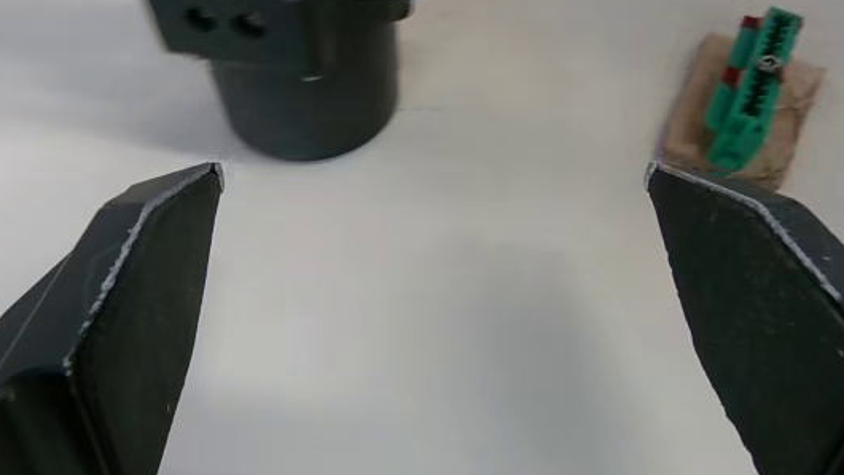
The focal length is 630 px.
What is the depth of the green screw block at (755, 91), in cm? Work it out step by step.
Actual span ~ 1.4 cm
Edges: (721, 80), (777, 98)
Apparent span = sqrt((777 - 721)**2 + (98 - 80)**2) = 59 px
Depth = focal length * actual span / apparent span = 630 * 1.4 / 59 = 14.9 cm
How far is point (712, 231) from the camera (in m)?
0.082
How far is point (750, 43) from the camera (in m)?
0.158
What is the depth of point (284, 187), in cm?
14.3
